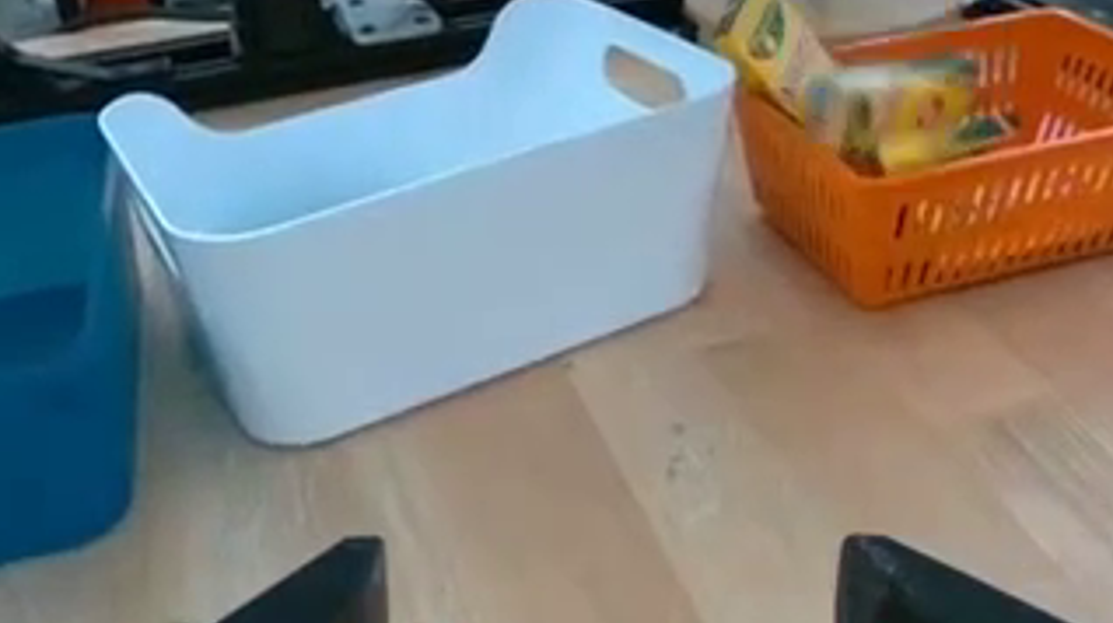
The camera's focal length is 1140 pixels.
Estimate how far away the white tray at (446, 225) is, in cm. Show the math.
Real span ≈ 18.1 cm
Opposite edges: (176, 280), (726, 140)
Apparent span = √((726 − 176)² + (280 − 140)²) = 568 px
Distance = focal length × real span / apparent span = 1140 × 18.1 / 568 = 36.3 cm
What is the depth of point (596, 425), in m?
0.361
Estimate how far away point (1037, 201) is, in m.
0.383
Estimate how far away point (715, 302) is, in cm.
41.4
